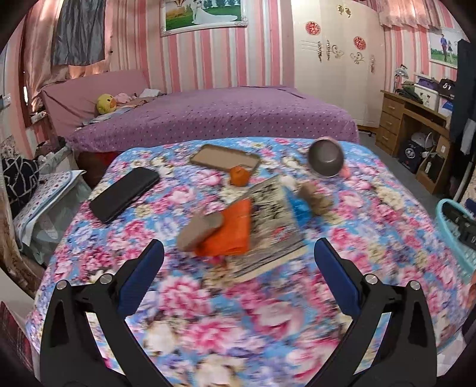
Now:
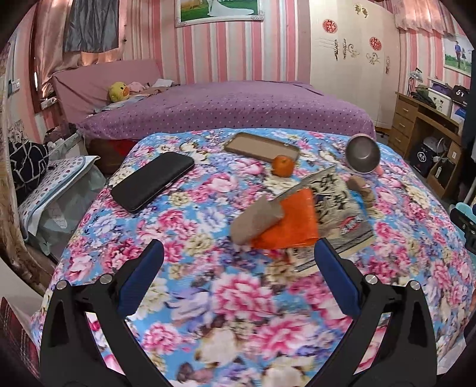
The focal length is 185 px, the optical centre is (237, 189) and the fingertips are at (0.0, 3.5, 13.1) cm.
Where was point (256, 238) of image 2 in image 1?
[197, 246]
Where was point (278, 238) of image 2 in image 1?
[215, 246]
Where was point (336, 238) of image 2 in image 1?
[266, 247]
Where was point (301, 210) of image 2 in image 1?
[235, 221]
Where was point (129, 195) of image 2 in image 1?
[103, 208]
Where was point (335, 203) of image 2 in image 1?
[270, 212]
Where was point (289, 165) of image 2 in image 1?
[244, 175]
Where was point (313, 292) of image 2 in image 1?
[248, 298]
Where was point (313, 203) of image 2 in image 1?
[249, 213]
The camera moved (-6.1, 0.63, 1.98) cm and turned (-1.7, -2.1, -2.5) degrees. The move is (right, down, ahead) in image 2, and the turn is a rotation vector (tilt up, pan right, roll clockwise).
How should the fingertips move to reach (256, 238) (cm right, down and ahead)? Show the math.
In image 1: (197, 246)
Lens distortion: small
With the camera's turn undone = (197, 246) rotated by (1.7, 2.1, 2.5) degrees = (202, 238)
Disparity in x = 202 - 256 = -54 px
Pixels from centre = 202 - 237 = -35 px
Depth = (focal length * move right - pixels from centre * move ahead) / disparity = (185 * (-6.1) - (-35) * 1.98) / (-54) = (-1128.5 - (-69.3)) / (-54) = -1059.2 / (-54) = 19.6 cm
Right of the camera = (x - centre x) * depth / focal length = (256 - 237) * 19.6 / 185 = 2.0 cm
Down from the camera = (y - centre y) * depth / focal length = (238 - 189) * 19.6 / 185 = 5.2 cm
Offset = (right, down, depth) - fingertips = (2.0, 5.2, 19.6) - (0.0, 3.5, 13.1) = (2.0, 1.7, 6.5) cm
Between the fingers? no
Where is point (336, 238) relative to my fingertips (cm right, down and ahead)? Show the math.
In image 1: (266, 247)
Lens distortion: too large to triangulate
Depth by eye ≈ 15.3 cm
Right of the camera ≈ 9.3 cm
Down from the camera ≈ 4.6 cm
Offset = (right, down, depth) - fingertips = (9.3, 4.6, 15.3) - (0.0, 3.5, 13.1) = (9.3, 1.1, 2.2) cm
Between the fingers? no
